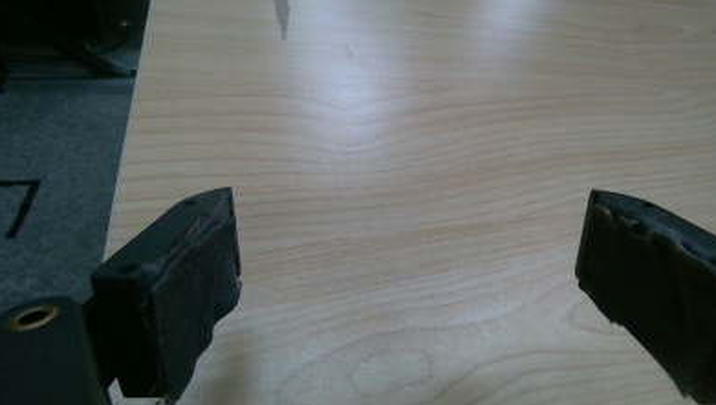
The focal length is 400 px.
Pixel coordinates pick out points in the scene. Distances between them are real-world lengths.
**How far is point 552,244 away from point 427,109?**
0.085 metres or so.

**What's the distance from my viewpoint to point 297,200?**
Looks like 0.140 metres.

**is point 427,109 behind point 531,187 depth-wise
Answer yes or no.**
Yes.

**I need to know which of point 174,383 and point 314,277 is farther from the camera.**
Point 314,277 is farther.

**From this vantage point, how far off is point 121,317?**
Around 0.062 metres.

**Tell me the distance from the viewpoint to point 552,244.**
That's 0.147 metres.

